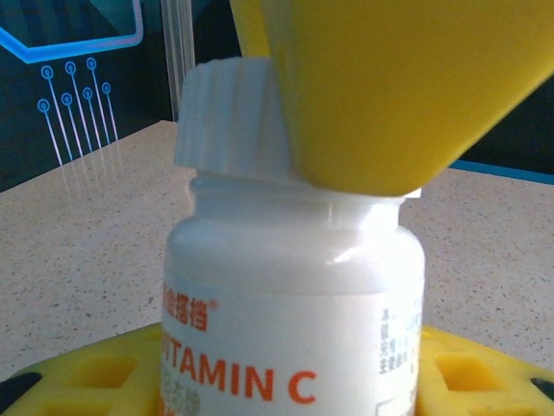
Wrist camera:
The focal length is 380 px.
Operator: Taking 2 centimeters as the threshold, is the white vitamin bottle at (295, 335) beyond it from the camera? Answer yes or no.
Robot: yes
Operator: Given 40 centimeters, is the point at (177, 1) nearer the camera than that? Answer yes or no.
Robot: no
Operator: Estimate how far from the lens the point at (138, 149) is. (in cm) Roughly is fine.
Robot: 59 centimeters
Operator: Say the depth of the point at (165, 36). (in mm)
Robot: 660 millimeters
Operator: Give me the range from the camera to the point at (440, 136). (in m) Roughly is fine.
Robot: 0.04 meters
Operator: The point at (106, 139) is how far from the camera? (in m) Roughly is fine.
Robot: 0.59 meters
